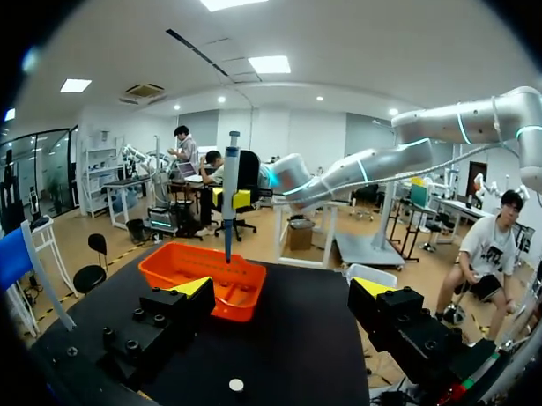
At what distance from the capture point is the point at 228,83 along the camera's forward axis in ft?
10.507

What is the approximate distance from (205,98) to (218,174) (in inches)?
113.96

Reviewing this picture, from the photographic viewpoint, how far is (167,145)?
5.378 meters

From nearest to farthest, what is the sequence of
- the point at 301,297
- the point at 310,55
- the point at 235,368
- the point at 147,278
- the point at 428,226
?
the point at 235,368, the point at 147,278, the point at 301,297, the point at 310,55, the point at 428,226

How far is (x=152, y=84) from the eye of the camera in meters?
2.605

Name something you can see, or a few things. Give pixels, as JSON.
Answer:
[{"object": "white ceiling", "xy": [343, 44]}]

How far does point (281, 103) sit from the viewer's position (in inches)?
173.82

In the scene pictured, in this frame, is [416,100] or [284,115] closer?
[416,100]

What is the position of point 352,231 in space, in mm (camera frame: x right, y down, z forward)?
(1361, 464, 2881)

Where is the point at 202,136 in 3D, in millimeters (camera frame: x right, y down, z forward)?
(-2182, -2099, 5389)

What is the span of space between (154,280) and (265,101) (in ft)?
16.067

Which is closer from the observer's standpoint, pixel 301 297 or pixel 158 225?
pixel 301 297

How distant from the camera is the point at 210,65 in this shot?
2.333 meters

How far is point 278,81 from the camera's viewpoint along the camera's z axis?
3072 mm

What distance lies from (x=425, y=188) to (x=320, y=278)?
2113 mm

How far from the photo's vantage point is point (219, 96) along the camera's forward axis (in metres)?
3.805

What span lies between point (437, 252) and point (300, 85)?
3821 mm

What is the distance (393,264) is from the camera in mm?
1819
